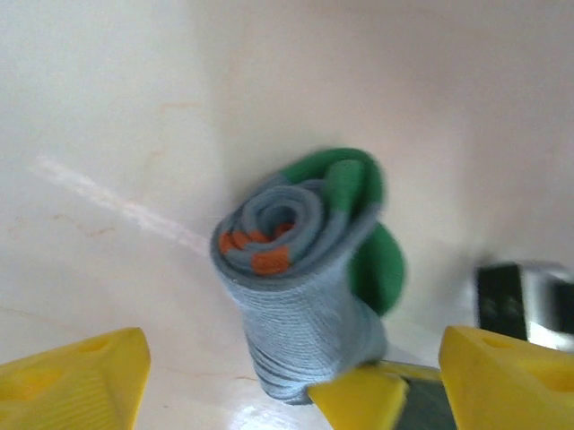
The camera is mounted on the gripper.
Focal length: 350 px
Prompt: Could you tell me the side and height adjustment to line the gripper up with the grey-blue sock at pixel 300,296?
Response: Right by 0.2 centimetres / up by 0.2 centimetres.

